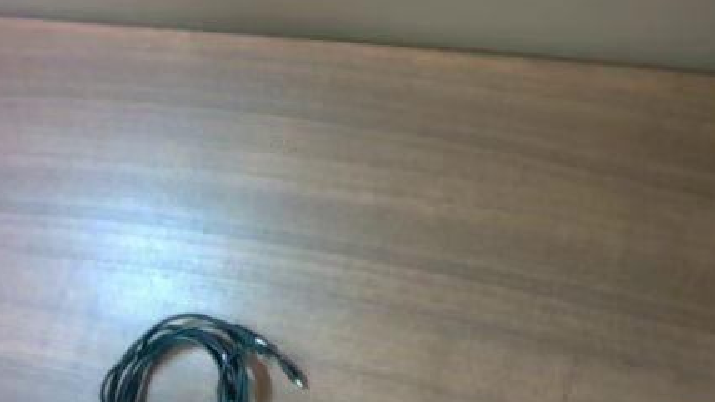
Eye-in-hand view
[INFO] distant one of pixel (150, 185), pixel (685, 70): pixel (150, 185)
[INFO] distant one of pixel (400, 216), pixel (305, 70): pixel (305, 70)
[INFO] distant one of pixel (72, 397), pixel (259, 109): pixel (259, 109)
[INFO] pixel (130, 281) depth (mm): 542
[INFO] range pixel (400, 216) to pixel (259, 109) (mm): 197
